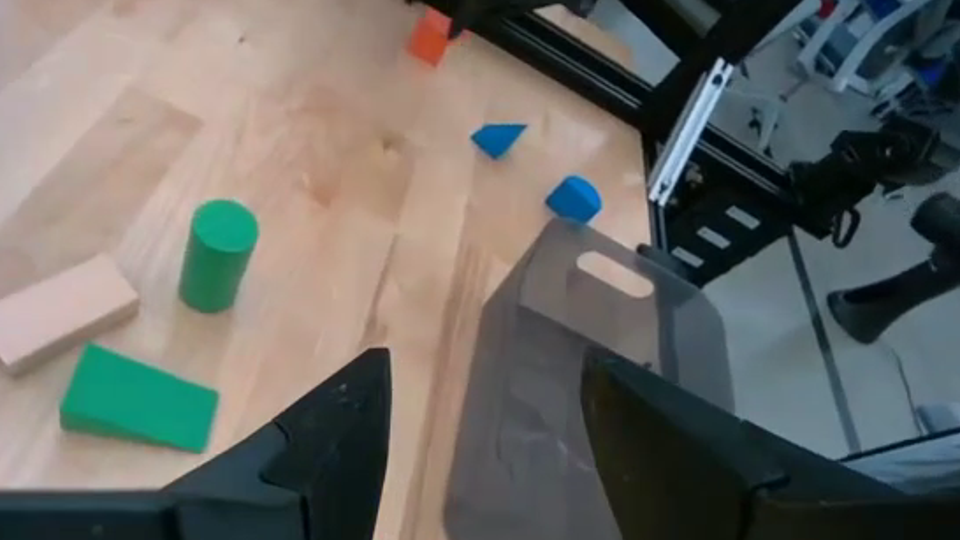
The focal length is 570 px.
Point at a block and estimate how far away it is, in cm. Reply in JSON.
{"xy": [32, 324], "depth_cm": 24.4}
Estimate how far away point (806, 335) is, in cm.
222.4
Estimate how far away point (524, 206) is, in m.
0.464
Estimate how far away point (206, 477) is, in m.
0.061
